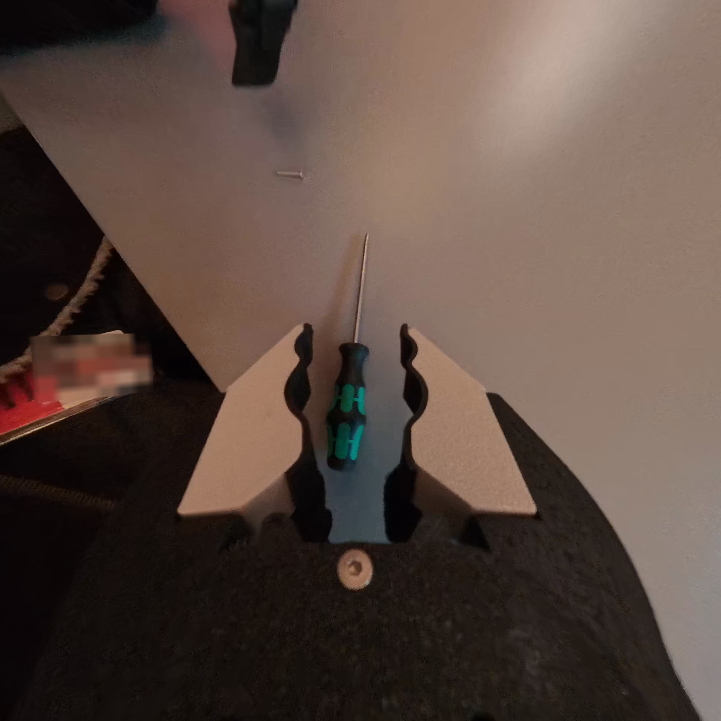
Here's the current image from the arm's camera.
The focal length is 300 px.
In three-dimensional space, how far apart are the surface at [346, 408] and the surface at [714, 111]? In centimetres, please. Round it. Approximately 33 cm.
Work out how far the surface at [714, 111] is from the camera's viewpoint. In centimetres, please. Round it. The depth is 21 cm.
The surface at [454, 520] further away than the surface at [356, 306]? Nope.
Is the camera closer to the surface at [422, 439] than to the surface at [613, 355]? Yep.
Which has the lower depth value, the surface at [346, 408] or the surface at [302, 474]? Looks like the surface at [302, 474].
